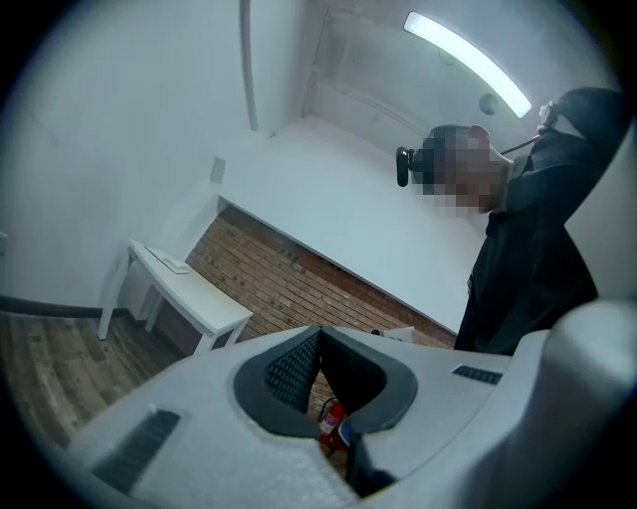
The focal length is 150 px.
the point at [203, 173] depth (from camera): 40.0 inches
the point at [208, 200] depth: 42.9 inches
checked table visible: no
